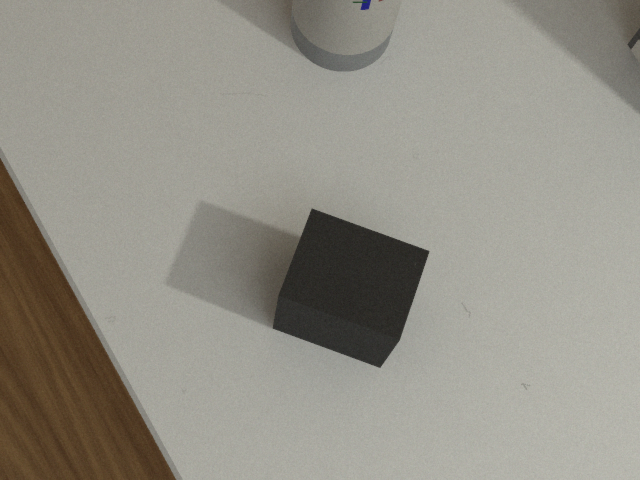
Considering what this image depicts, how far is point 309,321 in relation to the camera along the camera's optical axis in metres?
0.376

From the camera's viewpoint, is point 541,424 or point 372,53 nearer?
point 541,424

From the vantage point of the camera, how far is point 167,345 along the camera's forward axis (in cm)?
40.0

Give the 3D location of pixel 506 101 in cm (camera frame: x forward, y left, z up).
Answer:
(44.5, -8.0, 5.9)

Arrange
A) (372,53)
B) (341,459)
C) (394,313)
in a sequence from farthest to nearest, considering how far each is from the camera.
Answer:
(372,53) > (341,459) > (394,313)

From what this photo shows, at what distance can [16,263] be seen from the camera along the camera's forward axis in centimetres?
102.7

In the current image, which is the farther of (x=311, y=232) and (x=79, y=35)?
(x=79, y=35)

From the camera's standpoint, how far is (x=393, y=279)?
36.5 centimetres

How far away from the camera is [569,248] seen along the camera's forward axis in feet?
1.399

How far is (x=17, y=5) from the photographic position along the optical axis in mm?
440

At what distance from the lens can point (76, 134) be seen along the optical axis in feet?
1.390

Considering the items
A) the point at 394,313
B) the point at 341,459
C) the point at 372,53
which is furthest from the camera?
the point at 372,53

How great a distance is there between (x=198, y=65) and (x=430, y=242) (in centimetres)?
12.3

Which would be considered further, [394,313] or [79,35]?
[79,35]

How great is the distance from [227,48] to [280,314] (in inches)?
5.00

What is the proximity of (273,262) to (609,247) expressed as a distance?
139 millimetres

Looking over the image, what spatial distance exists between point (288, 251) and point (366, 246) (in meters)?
0.056

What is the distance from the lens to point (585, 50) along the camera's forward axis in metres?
0.457

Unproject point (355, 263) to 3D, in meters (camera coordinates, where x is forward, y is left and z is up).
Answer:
(0.365, -0.012, -0.008)

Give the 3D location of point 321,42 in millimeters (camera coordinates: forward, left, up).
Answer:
(424, -1, 81)

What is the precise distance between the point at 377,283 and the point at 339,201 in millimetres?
69

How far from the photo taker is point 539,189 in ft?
1.423
